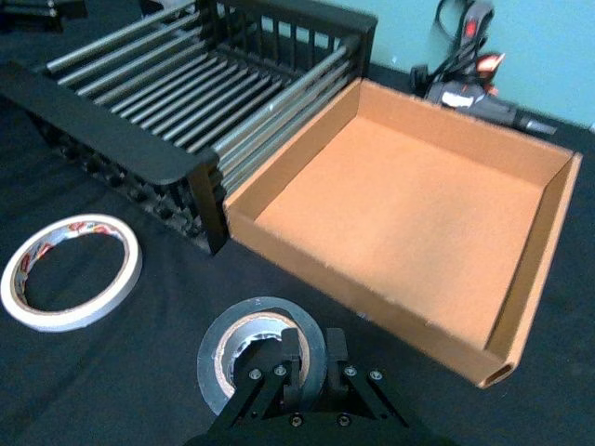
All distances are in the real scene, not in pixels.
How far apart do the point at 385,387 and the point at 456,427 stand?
0.092 meters

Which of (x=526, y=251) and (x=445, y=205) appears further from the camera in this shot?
(x=445, y=205)

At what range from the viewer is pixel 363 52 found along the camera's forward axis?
0.338 m

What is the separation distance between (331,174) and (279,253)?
4.24 inches

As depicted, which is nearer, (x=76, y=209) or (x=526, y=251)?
(x=526, y=251)

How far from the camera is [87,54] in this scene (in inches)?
13.26

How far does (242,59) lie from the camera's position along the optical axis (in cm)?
43.5

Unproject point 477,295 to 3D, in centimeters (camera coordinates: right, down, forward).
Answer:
(12.5, 4.7, 25.6)

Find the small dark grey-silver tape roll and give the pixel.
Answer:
(262, 358)

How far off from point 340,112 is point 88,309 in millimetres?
265

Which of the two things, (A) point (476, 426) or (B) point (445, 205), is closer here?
(A) point (476, 426)

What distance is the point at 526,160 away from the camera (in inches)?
12.33

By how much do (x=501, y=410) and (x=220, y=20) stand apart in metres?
0.459

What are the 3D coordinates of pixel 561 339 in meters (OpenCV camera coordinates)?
(0.170, 0.072, 0.235)

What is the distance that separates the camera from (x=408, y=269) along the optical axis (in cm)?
26.9

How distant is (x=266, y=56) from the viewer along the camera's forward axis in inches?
16.61

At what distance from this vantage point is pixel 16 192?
1.049 feet

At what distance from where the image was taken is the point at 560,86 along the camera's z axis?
0.360 metres
